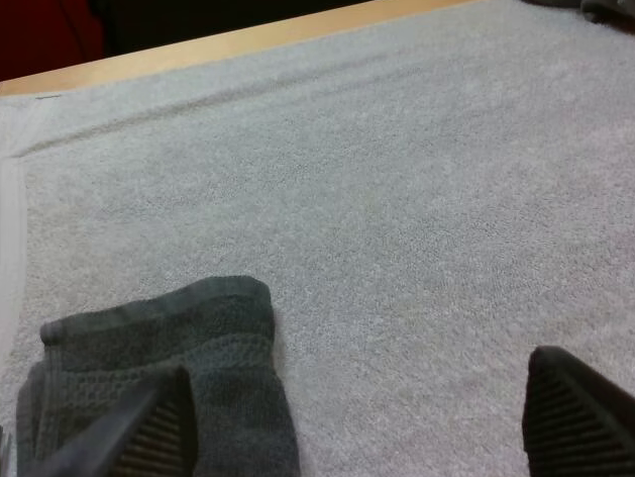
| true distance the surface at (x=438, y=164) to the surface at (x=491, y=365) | 0.187m. |
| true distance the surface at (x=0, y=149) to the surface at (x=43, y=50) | 0.616m. |
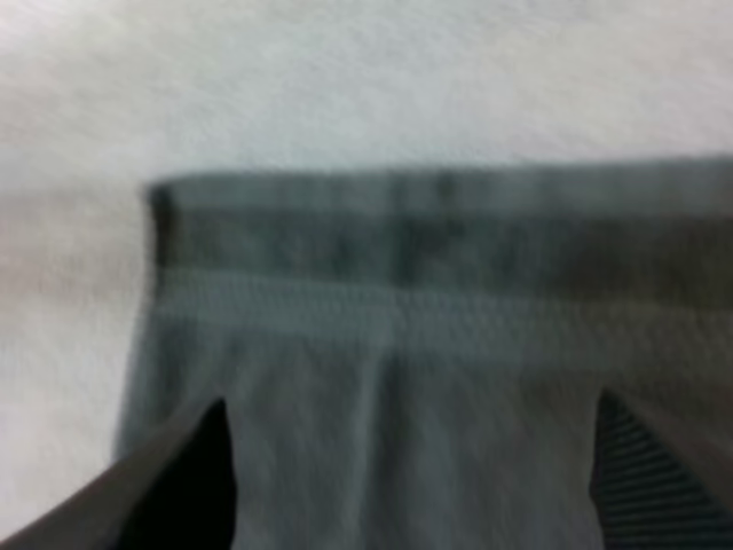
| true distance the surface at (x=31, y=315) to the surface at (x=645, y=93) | 0.332m. |
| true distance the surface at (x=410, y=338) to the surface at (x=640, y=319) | 0.084m. |
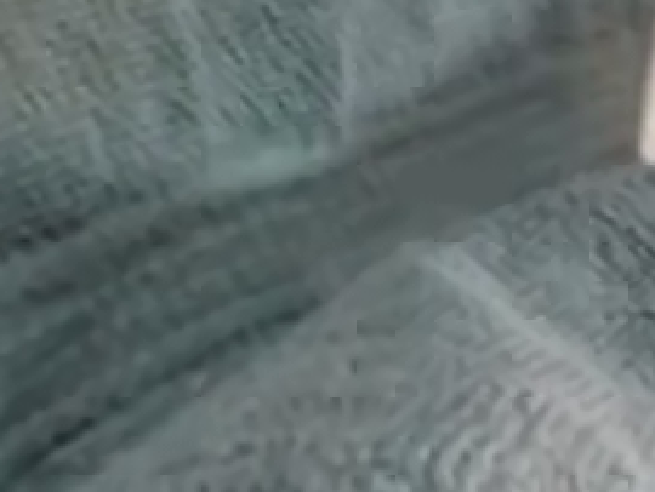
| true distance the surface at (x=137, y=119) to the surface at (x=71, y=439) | 0.029m. |
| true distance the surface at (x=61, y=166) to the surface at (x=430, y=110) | 0.146m. |
